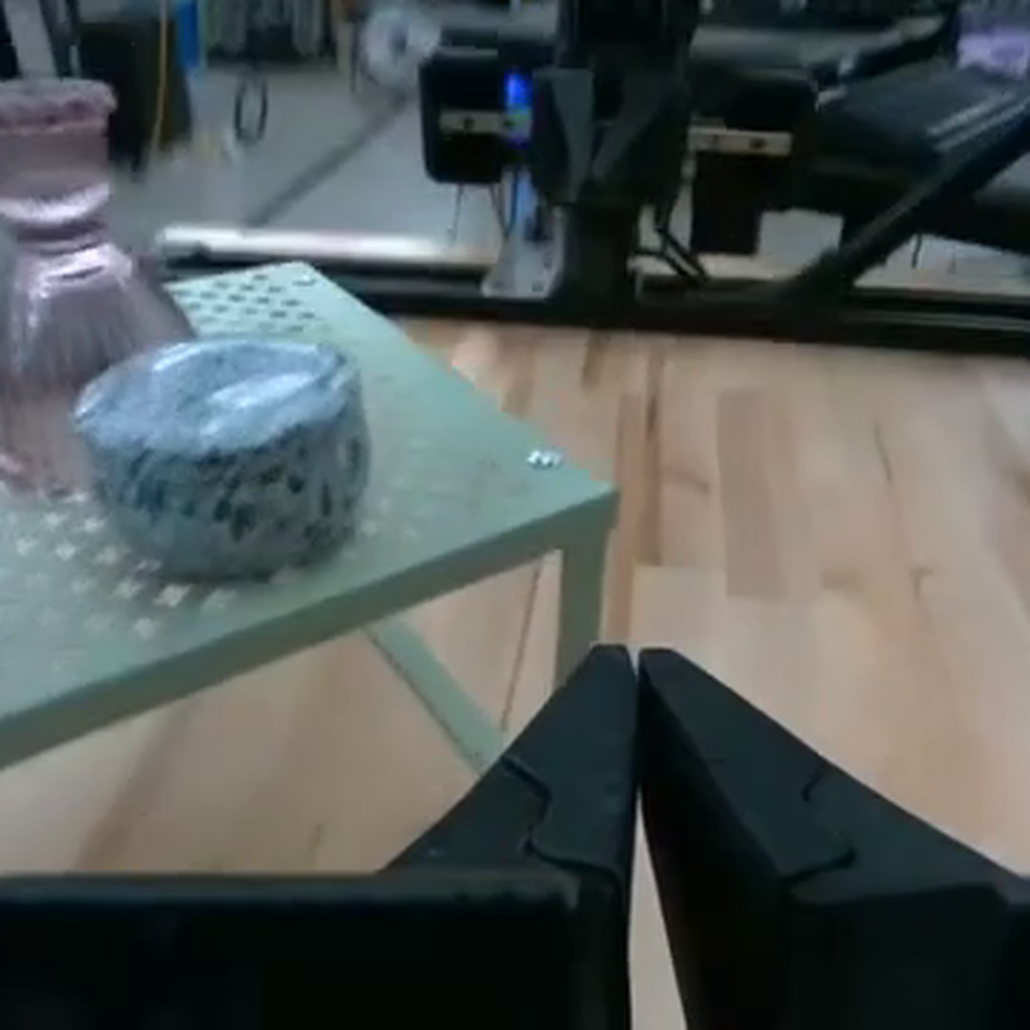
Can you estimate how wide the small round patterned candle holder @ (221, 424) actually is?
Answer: 5.9 cm
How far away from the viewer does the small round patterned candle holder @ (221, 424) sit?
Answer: 19.4 cm
